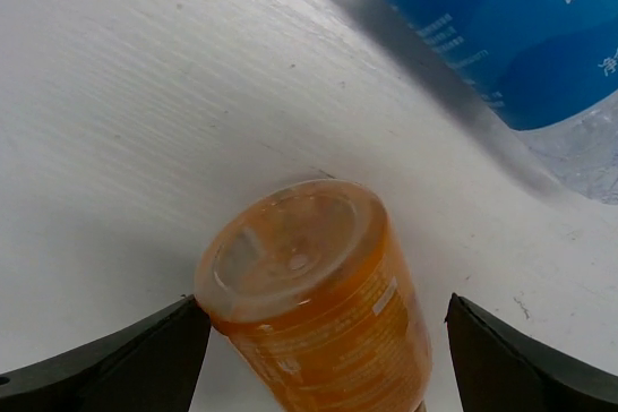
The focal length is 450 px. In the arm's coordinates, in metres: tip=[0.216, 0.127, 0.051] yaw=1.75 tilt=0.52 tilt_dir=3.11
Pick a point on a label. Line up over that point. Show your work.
Label: at (543, 45)
Going straight down, the gripper lands at: (327, 305)
Gap right in the picture: about 0.053 m
Gap up in the picture: about 0.080 m
Picture right, in the arm's axes = (cos(yaw), sin(yaw)) = (cos(1.75), sin(1.75)) = (-0.178, 0.984)
Picture up, in the arm's axes = (-sin(yaw), cos(yaw)) = (-0.984, -0.178)
Move = gap right * picture right + gap up * picture up = 0.053 * (-0.178, 0.984) + 0.080 * (-0.984, -0.178) = (-0.088, 0.038) m
Target = tip + move = (0.216, 0.127) + (-0.088, 0.038) = (0.128, 0.165) m
Distance to move = sqrt((-0.088)^2 + 0.038^2) = 0.096 m
Already lined up (within 0.02 m)? 0.096 >= 0.02, so no
